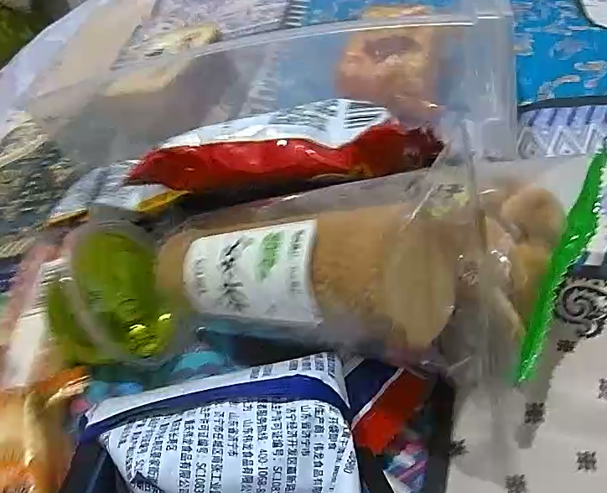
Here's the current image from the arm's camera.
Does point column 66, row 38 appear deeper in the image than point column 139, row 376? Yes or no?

Yes

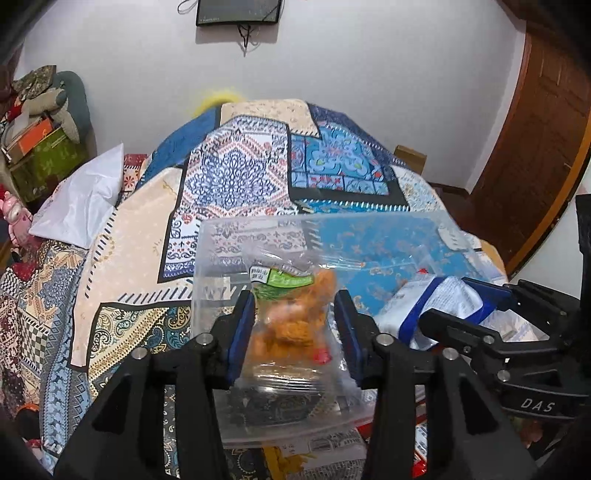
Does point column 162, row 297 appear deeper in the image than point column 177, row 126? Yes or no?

No

